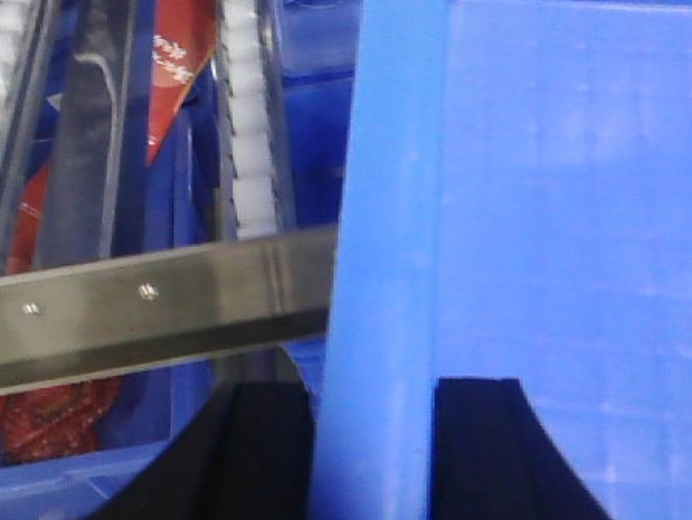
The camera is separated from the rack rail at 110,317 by 15 in.
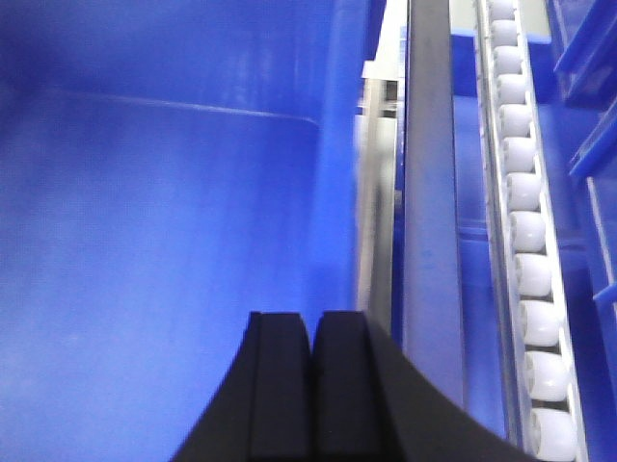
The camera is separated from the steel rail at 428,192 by 13 in.
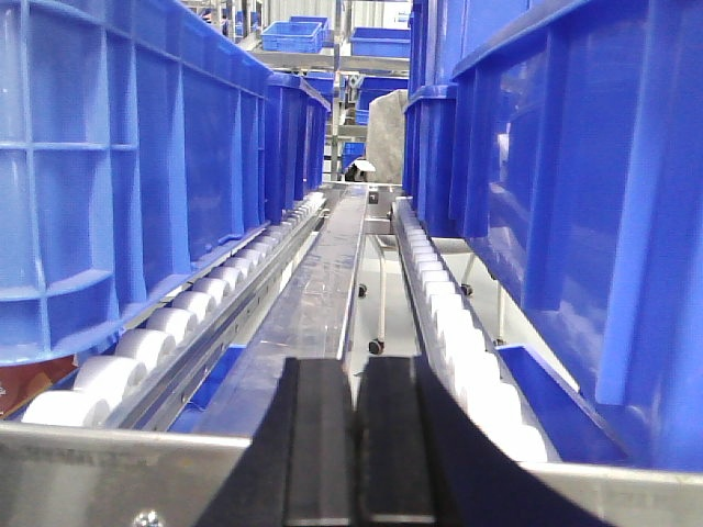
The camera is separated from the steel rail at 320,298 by 14 in.
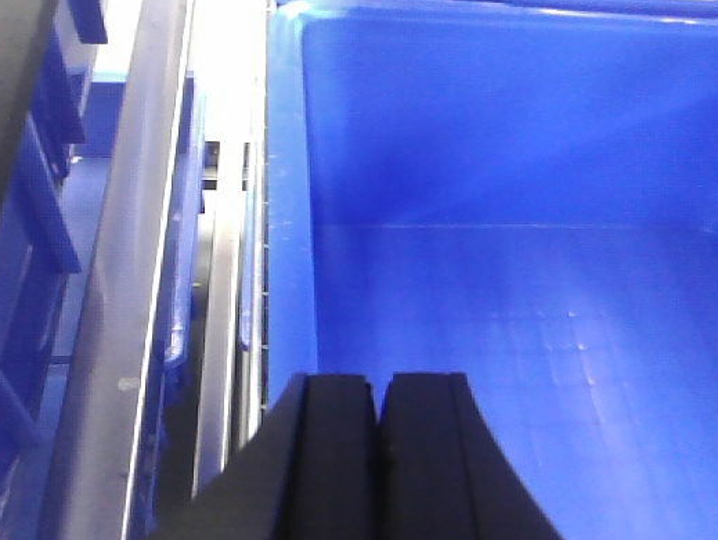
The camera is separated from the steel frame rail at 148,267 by 15 in.
